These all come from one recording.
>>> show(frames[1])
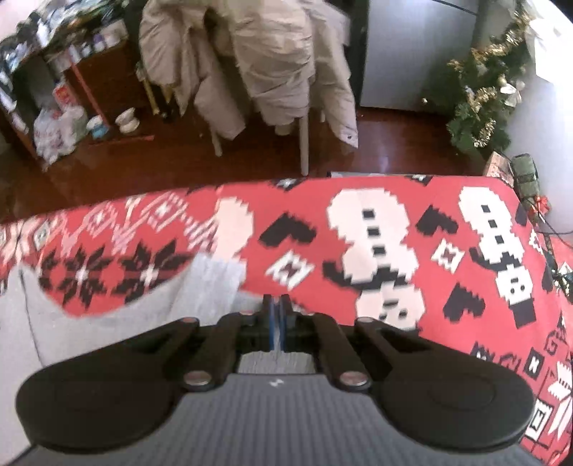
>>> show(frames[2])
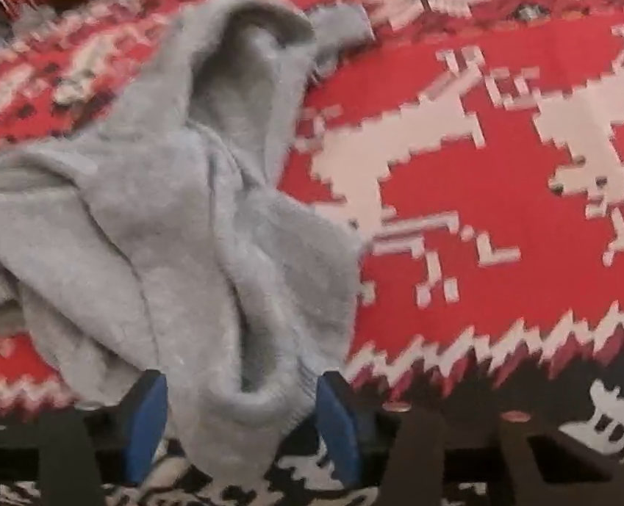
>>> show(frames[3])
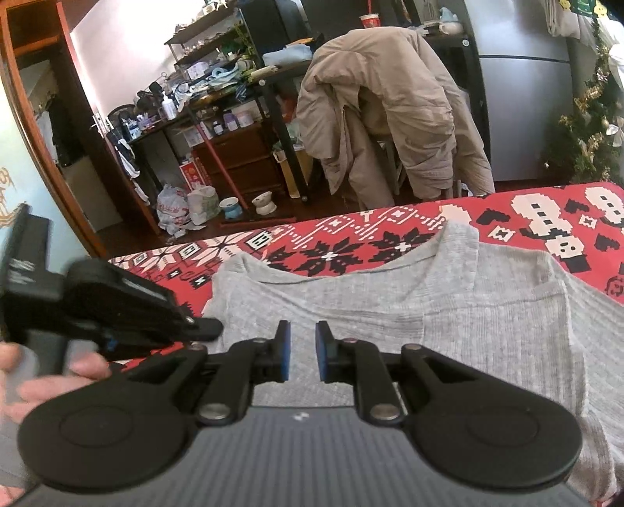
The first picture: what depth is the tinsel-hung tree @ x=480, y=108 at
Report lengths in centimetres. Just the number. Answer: 67.7
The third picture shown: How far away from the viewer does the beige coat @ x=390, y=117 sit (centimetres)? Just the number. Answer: 68.6
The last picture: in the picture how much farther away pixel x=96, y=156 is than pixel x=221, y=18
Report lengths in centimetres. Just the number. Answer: 79.5
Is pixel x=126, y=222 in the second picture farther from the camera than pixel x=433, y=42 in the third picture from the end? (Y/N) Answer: N
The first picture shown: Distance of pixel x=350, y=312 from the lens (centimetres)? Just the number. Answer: 16.6
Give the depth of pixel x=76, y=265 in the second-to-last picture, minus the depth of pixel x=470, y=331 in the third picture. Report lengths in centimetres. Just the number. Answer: 6.5
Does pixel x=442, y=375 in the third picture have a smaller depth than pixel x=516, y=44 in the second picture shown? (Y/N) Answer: Y
